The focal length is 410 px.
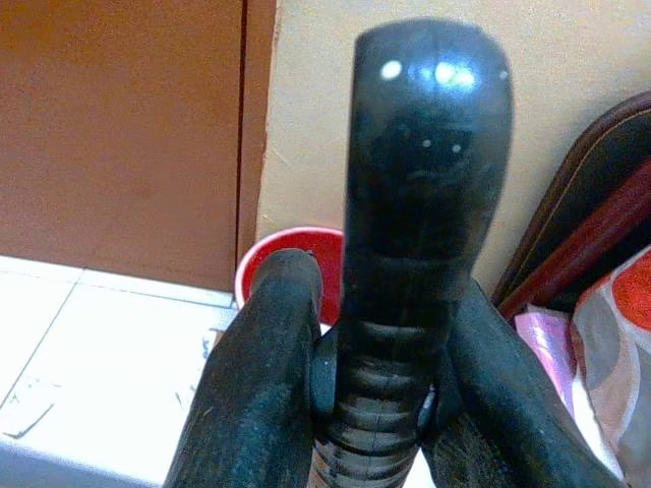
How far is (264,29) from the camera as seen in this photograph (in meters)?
0.499

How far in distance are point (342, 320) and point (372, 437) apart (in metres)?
0.023

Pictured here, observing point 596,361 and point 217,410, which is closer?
point 217,410

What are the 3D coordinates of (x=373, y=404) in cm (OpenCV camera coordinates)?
(0.8, 2.7, 6.7)

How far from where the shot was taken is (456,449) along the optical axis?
0.063 meters

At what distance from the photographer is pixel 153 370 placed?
2.607ft

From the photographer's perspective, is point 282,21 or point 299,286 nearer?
point 299,286

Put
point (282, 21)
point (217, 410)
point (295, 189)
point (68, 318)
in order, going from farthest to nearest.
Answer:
point (68, 318) → point (295, 189) → point (282, 21) → point (217, 410)

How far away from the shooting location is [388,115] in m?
0.054

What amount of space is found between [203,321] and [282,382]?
34.47 inches

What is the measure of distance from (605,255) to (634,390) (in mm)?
167

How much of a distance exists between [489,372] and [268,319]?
3.5 centimetres

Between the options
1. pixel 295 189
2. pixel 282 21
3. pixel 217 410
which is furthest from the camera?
pixel 295 189

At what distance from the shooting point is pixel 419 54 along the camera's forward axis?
0.053 m

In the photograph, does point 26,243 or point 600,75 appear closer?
point 600,75

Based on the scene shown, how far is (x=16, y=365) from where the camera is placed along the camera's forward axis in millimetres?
753

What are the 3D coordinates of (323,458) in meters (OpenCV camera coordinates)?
(0.000, 0.041, 0.076)

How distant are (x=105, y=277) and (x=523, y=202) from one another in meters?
0.848

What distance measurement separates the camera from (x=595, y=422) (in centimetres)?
51.0

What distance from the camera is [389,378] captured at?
6.4 centimetres

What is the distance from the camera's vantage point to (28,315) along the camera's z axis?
817 mm

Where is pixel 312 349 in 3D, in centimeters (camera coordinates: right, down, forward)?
(-0.2, 1.9, 7.1)
